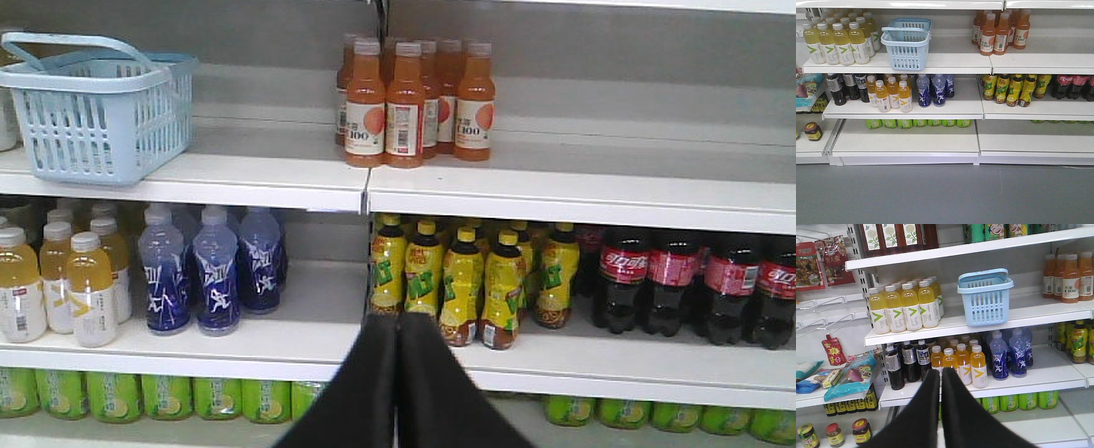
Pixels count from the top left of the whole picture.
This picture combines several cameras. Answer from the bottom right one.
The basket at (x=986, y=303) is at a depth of 81.3 cm.
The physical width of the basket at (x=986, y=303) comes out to 16.2 cm.
